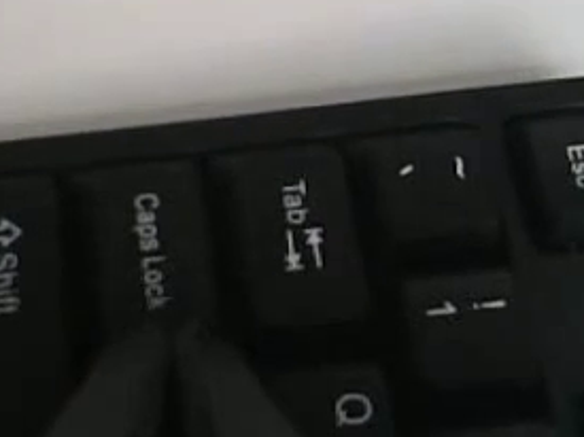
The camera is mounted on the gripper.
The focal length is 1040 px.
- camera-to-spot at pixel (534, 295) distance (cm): 13.9
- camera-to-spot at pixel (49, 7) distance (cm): 15.6
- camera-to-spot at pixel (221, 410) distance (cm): 9.5
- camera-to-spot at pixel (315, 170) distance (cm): 13.8
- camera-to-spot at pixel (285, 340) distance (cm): 13.1
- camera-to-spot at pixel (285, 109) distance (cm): 14.4
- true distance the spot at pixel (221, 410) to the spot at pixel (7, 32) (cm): 8.2
